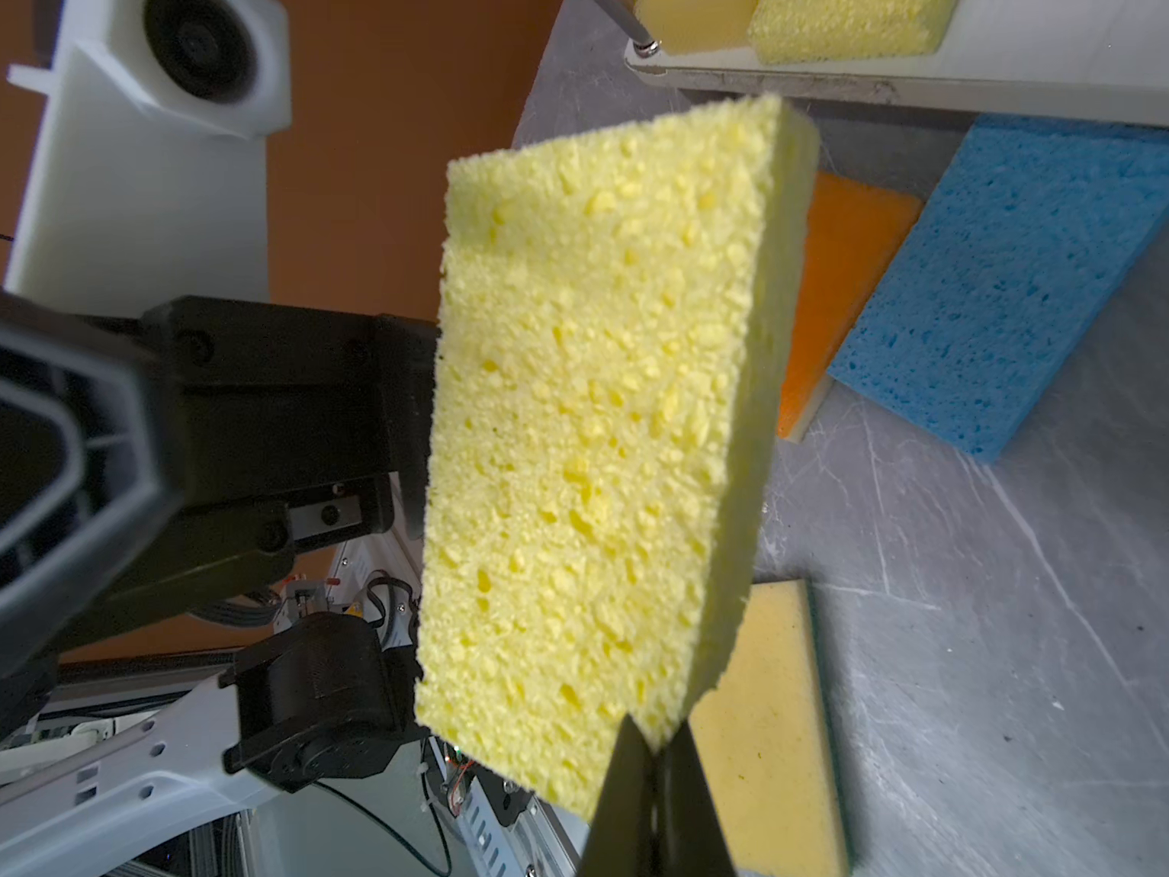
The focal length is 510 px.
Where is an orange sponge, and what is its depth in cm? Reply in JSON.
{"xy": [863, 217], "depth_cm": 23.6}
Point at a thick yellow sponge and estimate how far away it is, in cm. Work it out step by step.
Location: (624, 245)
Endpoints: (544, 795), (638, 124)
Size in the image = √((638 - 544)² + (795 - 124)²) = 678 px
True size ≈ 11.1 cm
Distance from the camera = focal length · true size / size in the image = 510 · 11.1 / 678 = 8.3 cm
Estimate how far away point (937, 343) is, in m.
0.212
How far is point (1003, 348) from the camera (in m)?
0.197
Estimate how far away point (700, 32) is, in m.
0.242
